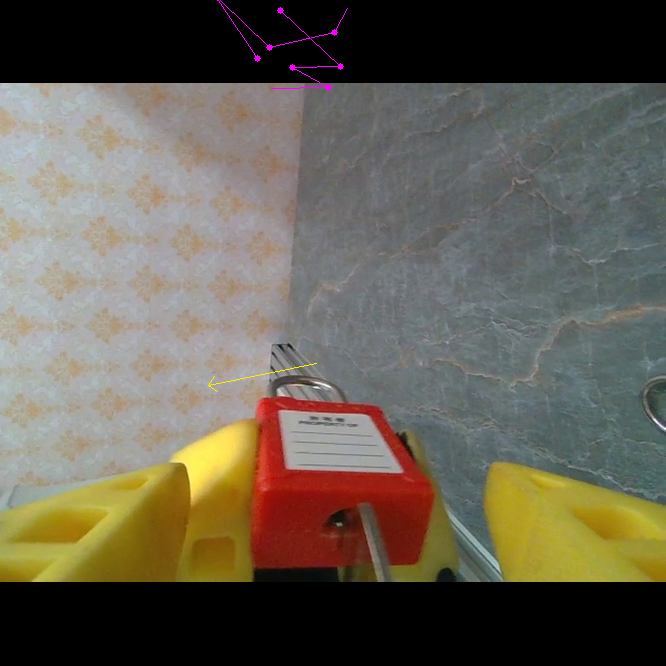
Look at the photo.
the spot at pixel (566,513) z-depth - 0.068 m
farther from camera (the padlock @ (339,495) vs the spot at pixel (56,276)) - The spot at pixel (56,276)
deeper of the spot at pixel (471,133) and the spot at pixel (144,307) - The spot at pixel (144,307)
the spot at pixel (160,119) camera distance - 0.605 m
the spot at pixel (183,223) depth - 0.658 m
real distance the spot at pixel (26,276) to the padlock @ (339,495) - 0.688 m
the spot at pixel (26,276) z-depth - 0.588 m
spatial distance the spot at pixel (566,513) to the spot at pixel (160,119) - 0.707 m
